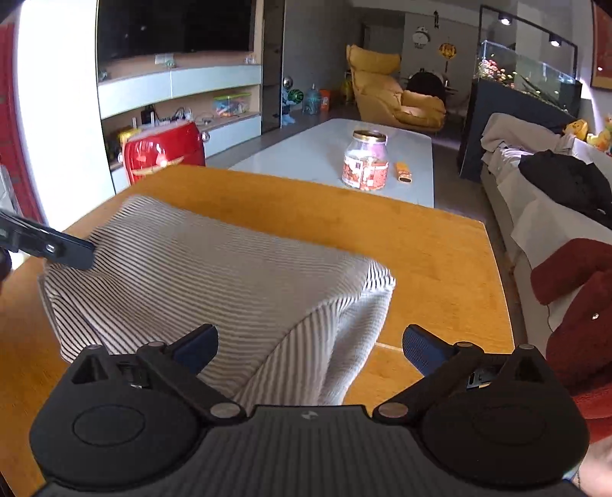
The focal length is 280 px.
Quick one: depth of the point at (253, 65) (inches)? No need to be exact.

85 inches

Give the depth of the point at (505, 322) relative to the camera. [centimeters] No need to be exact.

22 centimeters

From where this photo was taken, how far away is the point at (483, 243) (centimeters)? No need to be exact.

33 centimeters

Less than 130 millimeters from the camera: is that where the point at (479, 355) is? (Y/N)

Y

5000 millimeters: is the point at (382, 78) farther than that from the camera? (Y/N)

N

